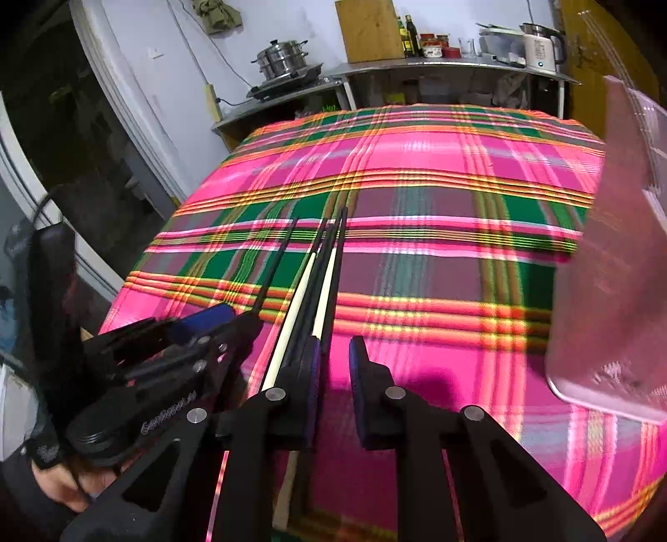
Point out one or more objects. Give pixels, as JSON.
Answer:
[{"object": "pink utensil holder", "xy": [605, 272]}]

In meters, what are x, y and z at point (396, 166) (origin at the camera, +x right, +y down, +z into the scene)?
(0.066, -0.115, 0.238)

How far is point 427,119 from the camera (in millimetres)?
317

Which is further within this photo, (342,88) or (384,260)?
(342,88)

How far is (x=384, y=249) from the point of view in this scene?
0.18 meters

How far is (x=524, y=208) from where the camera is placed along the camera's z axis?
16.5 cm

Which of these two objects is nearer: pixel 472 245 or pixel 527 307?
pixel 527 307

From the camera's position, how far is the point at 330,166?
281 mm

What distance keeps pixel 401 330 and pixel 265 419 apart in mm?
100

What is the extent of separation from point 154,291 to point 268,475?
286mm

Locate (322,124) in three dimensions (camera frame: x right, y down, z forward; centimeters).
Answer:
(-1.6, -29.2, 42.1)

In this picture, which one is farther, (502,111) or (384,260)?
(502,111)

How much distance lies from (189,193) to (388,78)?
120.0cm

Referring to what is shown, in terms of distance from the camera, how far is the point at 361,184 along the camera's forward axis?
0.24 meters

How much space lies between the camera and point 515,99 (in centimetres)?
82.7

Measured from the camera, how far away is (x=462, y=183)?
20.1 centimetres

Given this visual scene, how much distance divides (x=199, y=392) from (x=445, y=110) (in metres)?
0.48

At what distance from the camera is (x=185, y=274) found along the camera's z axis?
0.825 ft
